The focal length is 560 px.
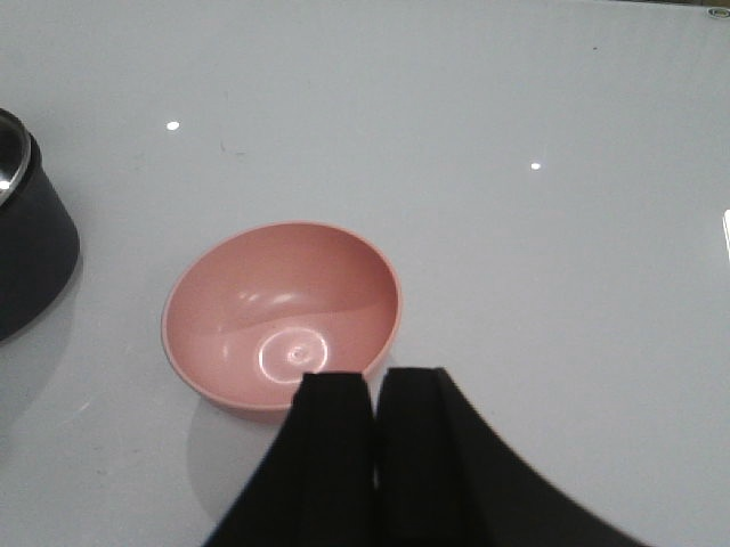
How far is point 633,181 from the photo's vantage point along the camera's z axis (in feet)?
1.54

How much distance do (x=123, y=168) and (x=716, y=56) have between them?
0.62 meters

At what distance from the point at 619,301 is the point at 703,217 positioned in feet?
0.39

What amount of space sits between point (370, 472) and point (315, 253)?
0.29 m

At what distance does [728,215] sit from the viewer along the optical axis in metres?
0.44

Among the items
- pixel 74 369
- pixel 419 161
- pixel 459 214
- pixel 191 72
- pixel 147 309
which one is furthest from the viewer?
pixel 191 72

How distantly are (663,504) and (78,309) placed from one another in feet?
1.26

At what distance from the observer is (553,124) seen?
20.95 inches

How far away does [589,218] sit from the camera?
443mm

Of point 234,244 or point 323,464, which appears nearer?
point 323,464

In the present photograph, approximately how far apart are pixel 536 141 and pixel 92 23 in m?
0.58

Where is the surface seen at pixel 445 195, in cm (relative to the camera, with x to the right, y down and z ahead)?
(7.0, -5.4, 46.9)

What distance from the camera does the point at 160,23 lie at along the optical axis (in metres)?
0.72

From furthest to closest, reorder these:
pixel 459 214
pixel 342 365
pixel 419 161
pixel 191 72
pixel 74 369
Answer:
pixel 191 72 > pixel 419 161 > pixel 459 214 > pixel 74 369 > pixel 342 365

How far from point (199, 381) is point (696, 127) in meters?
0.49

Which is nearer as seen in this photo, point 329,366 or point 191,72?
point 329,366

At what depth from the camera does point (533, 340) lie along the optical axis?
0.37 m

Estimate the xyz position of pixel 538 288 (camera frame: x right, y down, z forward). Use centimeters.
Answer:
(12.5, 2.0, 39.6)

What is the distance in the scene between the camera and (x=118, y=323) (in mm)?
391

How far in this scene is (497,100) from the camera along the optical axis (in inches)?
22.21

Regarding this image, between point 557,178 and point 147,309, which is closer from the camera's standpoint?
point 147,309

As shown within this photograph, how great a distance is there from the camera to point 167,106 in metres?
0.58

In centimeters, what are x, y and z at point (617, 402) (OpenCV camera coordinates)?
(15.1, 8.4, 33.4)
